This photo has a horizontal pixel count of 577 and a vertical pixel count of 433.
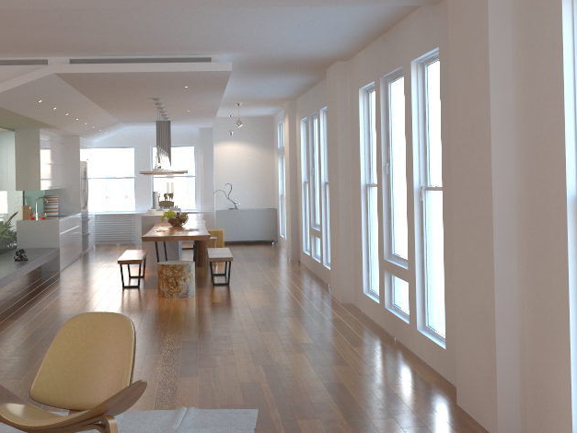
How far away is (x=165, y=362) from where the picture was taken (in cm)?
644

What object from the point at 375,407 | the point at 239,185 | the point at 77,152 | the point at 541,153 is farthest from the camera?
the point at 239,185

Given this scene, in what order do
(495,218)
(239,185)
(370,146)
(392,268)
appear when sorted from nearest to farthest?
(495,218)
(392,268)
(370,146)
(239,185)

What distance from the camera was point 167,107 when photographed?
40.7ft

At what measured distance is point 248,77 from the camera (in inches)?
409

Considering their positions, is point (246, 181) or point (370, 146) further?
point (246, 181)

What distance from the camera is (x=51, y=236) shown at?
12831 millimetres

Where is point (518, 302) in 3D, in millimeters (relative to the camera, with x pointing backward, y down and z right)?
(-4522, 460, 1238)

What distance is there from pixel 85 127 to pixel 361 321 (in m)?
7.72

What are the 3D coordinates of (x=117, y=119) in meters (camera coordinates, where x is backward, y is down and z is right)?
(-14.65, -1.77, -3.12)

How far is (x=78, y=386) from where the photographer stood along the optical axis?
4.19 meters

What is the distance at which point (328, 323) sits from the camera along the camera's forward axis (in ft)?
26.4

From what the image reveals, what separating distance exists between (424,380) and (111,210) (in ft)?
43.2

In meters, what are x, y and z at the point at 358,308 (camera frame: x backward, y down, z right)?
(-8.93, 0.98, 0.75)

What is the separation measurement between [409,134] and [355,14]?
1051 millimetres

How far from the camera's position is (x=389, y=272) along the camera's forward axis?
7.44 m

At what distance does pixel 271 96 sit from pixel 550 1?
360 inches

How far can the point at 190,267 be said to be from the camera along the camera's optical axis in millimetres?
9917

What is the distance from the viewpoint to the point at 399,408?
16.9ft

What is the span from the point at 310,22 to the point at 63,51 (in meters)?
2.63

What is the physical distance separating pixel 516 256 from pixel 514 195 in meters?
0.33

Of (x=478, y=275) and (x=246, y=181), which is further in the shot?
(x=246, y=181)

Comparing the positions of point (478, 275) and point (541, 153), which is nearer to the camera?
point (541, 153)
